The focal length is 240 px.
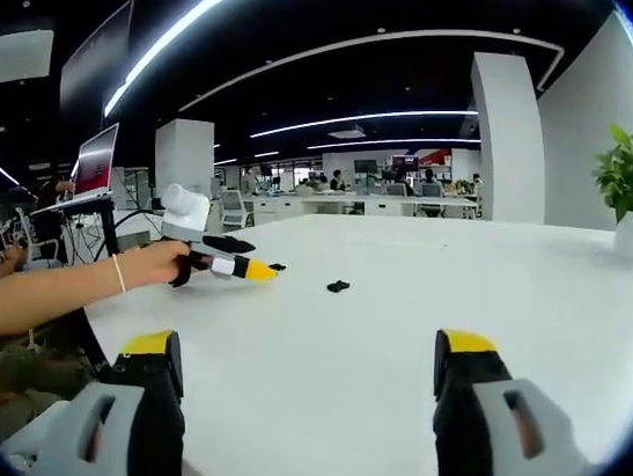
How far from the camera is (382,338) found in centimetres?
22.8

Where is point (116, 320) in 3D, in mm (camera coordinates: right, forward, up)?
(-264, 229, -113)

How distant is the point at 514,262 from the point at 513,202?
7.799ft

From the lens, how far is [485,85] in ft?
6.197

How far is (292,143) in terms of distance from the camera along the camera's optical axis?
501.5 cm

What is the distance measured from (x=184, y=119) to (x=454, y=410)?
18.282 ft

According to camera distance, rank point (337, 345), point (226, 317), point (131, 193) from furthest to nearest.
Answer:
point (131, 193), point (226, 317), point (337, 345)

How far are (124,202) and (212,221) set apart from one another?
281.1 centimetres

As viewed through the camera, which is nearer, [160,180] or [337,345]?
[337,345]

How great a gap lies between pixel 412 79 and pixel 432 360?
424.1 cm

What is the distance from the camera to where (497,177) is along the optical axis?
205.4 centimetres

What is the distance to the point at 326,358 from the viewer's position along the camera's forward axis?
20.3cm

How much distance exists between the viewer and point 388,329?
24.3 cm

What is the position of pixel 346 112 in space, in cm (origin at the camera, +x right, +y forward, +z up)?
(64.9, 463.2, 262.4)

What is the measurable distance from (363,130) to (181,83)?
3914 millimetres

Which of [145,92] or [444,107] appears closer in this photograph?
[145,92]

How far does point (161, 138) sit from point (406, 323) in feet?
19.155

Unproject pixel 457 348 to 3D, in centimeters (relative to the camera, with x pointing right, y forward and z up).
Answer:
(5.8, 8.1, -4.6)

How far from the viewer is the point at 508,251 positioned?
1.525ft

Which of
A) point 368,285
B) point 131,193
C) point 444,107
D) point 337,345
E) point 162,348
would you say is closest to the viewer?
point 162,348

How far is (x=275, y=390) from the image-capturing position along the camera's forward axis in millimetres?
162

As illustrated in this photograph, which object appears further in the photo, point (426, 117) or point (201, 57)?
point (426, 117)

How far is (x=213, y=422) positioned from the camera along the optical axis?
0.401ft
